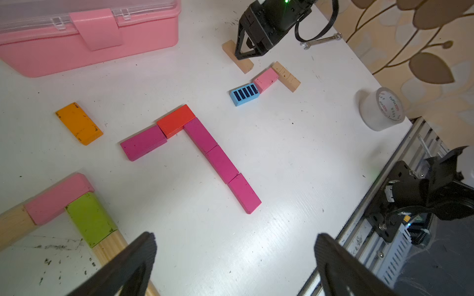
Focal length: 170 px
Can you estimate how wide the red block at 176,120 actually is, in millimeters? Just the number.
33
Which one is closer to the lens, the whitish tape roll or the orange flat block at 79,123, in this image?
orange flat block
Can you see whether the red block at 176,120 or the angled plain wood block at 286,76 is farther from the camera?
angled plain wood block
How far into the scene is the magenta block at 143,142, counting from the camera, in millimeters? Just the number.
256
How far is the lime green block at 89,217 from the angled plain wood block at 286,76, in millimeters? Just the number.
416
